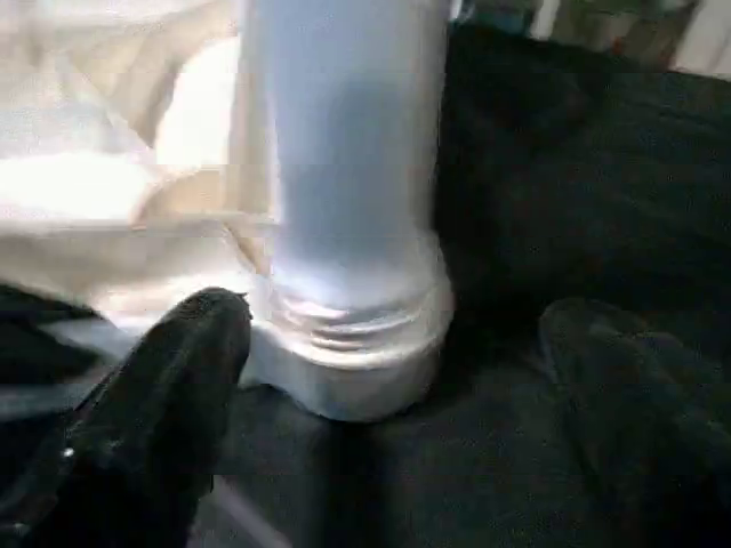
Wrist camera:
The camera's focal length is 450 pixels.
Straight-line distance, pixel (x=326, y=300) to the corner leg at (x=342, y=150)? 4.0cm.
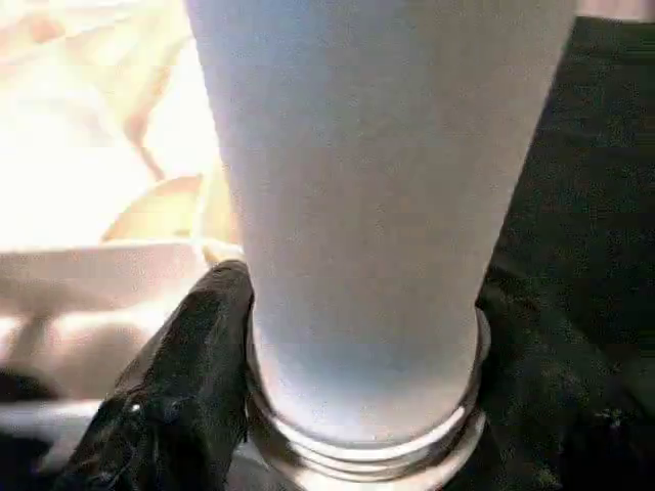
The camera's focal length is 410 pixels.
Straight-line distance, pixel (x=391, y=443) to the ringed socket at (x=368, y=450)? 0.5cm.
